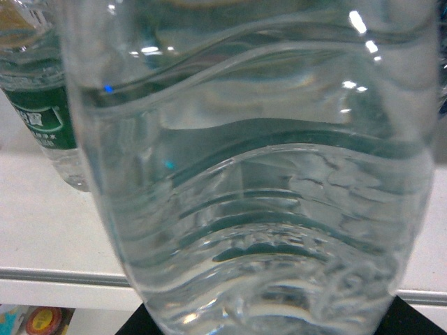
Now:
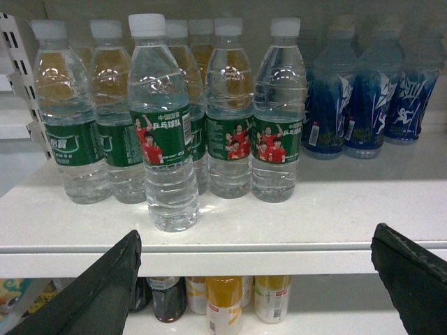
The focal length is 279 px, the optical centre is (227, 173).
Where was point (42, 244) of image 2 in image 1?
[36, 266]
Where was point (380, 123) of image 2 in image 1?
out of view
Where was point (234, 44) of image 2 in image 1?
out of view
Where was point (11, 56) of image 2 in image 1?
out of view
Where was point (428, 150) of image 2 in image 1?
out of view
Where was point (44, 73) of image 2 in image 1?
out of view
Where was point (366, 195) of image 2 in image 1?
out of view
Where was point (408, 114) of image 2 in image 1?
out of view
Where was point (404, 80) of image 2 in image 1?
out of view
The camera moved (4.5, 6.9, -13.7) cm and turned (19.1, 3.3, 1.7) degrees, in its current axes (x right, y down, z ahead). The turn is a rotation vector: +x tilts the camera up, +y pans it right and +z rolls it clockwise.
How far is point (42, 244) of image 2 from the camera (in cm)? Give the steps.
Match in image 1: (36, 266)
Lens distortion: small
Without the rotation = (36, 266) rotated by (-19.1, -3.3, -1.7) degrees = (-27, 404)
Shift in y = 404 - 244 = 160 px
Pixels from centre = 404 - 173 = 231 px
Depth = (focal length * move down - pixels from centre * move ahead) / shift = (279 * 6.9 - 231 * (-13.7)) / 160 = (1925.1 - (-3164.7)) / 160 = 5089.8 / 160 = 31.8 cm
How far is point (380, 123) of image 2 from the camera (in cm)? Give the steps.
Match in image 1: out of view, so can't triangulate
Depth ~ 47.5 cm
